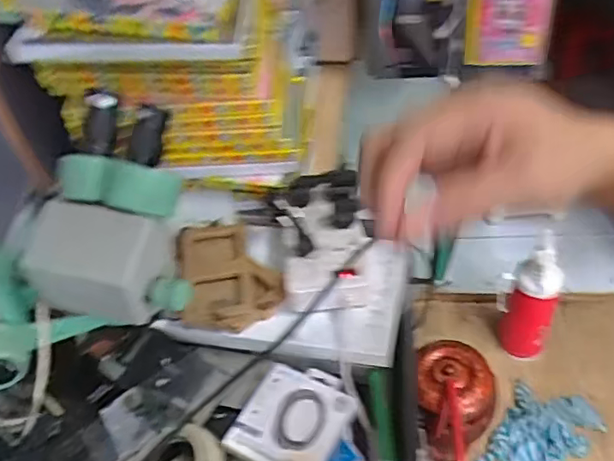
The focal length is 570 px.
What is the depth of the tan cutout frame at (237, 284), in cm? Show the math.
Endpoints: (230, 223), (230, 332)
True size ≈ 13.7 cm
Size in pixels = 332 - 223 = 109 px
Depth = focal length · true size / size in pixels = 570 · 13.7 / 109 = 71.6 cm
